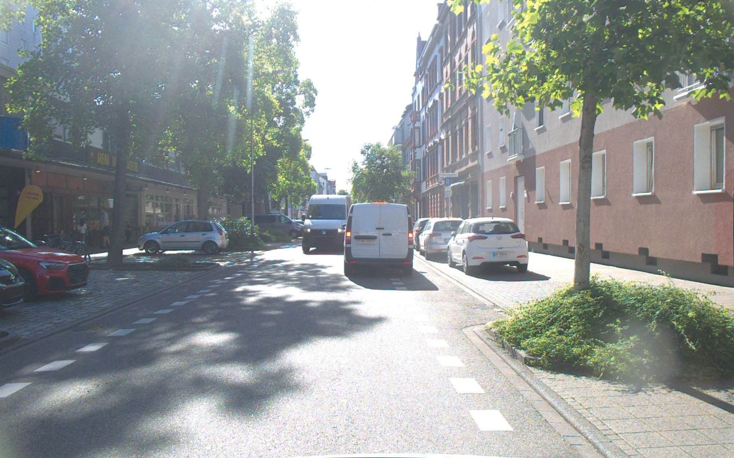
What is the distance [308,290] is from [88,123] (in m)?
10.3

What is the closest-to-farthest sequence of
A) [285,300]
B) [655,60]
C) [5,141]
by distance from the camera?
[655,60] → [285,300] → [5,141]

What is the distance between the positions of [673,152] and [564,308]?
8772 millimetres

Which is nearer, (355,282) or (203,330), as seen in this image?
(203,330)

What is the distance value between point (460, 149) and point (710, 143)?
29.5 metres

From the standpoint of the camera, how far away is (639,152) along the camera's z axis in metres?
16.0

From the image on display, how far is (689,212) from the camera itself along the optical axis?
530 inches

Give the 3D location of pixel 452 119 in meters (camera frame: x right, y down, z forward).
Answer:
(5.74, -7.29, 44.51)

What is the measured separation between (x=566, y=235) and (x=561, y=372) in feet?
51.5

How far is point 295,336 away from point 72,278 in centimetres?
636

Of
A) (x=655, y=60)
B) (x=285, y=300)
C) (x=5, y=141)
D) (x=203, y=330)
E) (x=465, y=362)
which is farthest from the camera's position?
(x=5, y=141)

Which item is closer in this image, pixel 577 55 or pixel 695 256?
pixel 577 55

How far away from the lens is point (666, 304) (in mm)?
6458

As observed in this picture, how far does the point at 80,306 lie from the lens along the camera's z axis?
37.7ft

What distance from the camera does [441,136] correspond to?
1965 inches

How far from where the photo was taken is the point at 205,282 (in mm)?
15901

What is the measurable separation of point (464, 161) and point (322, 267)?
23.7m

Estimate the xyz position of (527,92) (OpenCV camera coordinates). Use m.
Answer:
(1.97, -1.62, 7.87)

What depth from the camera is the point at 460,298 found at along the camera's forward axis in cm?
1223

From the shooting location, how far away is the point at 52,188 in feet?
92.2

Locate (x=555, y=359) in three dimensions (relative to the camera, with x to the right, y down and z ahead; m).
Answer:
(1.92, 1.35, 6.52)

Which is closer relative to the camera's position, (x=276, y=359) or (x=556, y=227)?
(x=276, y=359)

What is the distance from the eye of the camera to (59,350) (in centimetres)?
772
